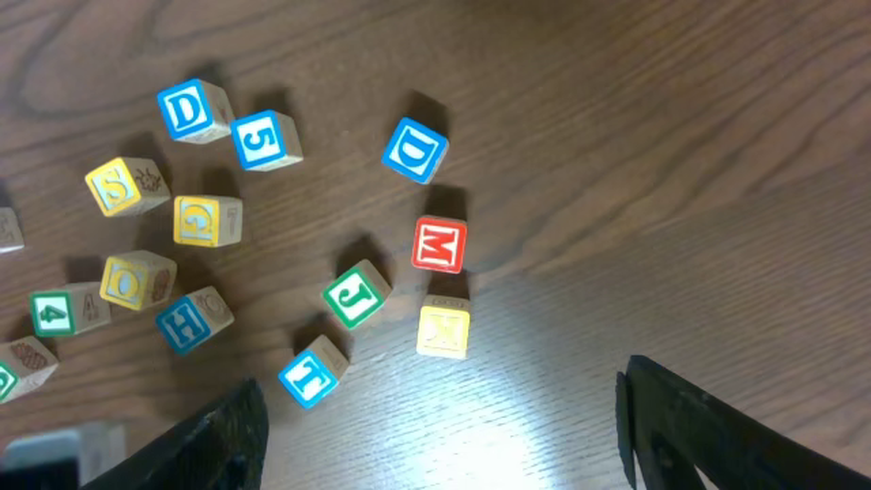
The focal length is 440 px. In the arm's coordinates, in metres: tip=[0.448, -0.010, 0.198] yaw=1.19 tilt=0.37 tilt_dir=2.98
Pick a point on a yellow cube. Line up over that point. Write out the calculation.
Yellow cube: pixel (445, 319)
Going straight down, the gripper lands at: (458, 274)
Error right in the picture ≈ -0.007 m
Error up in the picture ≈ -0.025 m
Picture right, in the arm's axes = (cos(yaw), sin(yaw)) = (cos(1.19), sin(1.19)) = (0.372, 0.928)
Picture up, in the arm's axes = (-sin(yaw), cos(yaw)) = (-0.928, 0.372)
Move = error right * picture right + error up * picture up = -0.007 * (0.372, 0.928) + (-0.025) * (-0.928, 0.372) = (0.021, -0.016) m
Target = tip + move = (0.448, -0.010) + (0.021, -0.016) = (0.469, -0.026) m
Distance to move = sqrt(0.021^2 + (-0.016)^2) = 0.026 m
Already lined up (within 0.02 m)? 0.026 >= 0.02, so no
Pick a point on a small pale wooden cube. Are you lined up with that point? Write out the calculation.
Small pale wooden cube: pixel (140, 271)
Going straight down, the gripper lands at: (458, 274)
Error right in the picture ≈ -0.207 m
Error up in the picture ≈ 0.001 m
Picture right, in the arm's axes = (cos(yaw), sin(yaw)) = (cos(1.19), sin(1.19)) = (0.372, 0.928)
Picture up, in the arm's axes = (-sin(yaw), cos(yaw)) = (-0.928, 0.372)
Move = error right * picture right + error up * picture up = -0.207 * (0.372, 0.928) + 0.001 * (-0.928, 0.372) = (-0.078, -0.192) m
Target = tip + move = (0.448, -0.010) + (-0.078, -0.192) = (0.370, -0.202) m
Distance to move = sqrt((-0.078)^2 + (-0.192)^2) = 0.207 m
Lined up (within 0.02 m)? 0.207 >= 0.02, so no
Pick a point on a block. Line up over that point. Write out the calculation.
Block: pixel (309, 379)
Going straight down, the gripper lands at: (458, 274)
Error right in the picture ≈ -0.095 m
Error up in the picture ≈ -0.067 m
Picture right, in the arm's axes = (cos(yaw), sin(yaw)) = (cos(1.19), sin(1.19)) = (0.372, 0.928)
Picture up, in the arm's axes = (-sin(yaw), cos(yaw)) = (-0.928, 0.372)
Move = error right * picture right + error up * picture up = -0.095 * (0.372, 0.928) + (-0.067) * (-0.928, 0.372) = (0.027, -0.113) m
Target = tip + move = (0.448, -0.010) + (0.027, -0.113) = (0.475, -0.123) m
Distance to move = sqrt(0.027^2 + (-0.113)^2) = 0.116 m
Already lined up (within 0.02 m)? 0.116 >= 0.02, so no
